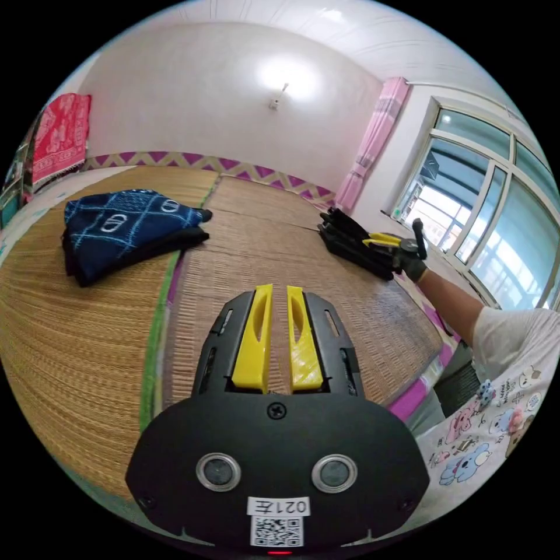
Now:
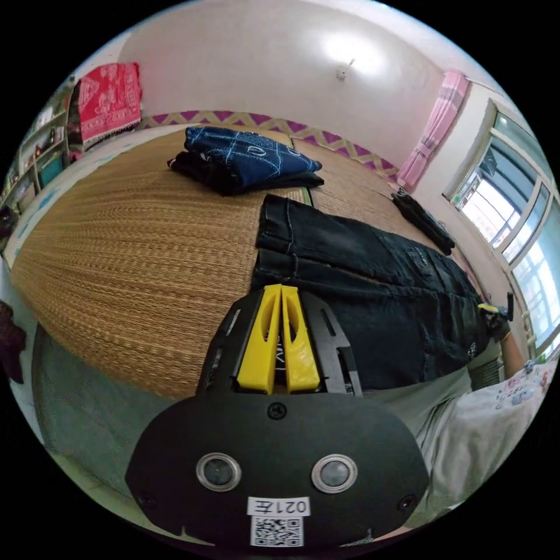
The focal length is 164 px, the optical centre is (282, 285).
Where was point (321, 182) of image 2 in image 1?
[205, 236]
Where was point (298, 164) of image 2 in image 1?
[166, 225]
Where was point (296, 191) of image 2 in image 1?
[166, 259]
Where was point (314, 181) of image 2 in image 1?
[194, 238]
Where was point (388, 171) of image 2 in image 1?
[326, 198]
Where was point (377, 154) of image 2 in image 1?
[312, 183]
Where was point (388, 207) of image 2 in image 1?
[312, 243]
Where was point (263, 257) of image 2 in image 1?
moved
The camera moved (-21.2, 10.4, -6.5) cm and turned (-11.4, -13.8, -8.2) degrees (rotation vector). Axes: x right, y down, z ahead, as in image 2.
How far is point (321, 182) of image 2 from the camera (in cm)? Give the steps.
Same point in image 1: (205, 236)
Lens distortion: too large to triangulate
Depth: about 48.0 cm
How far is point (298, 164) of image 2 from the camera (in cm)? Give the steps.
Same point in image 1: (166, 225)
Lens distortion: too large to triangulate
Depth: about 38.8 cm
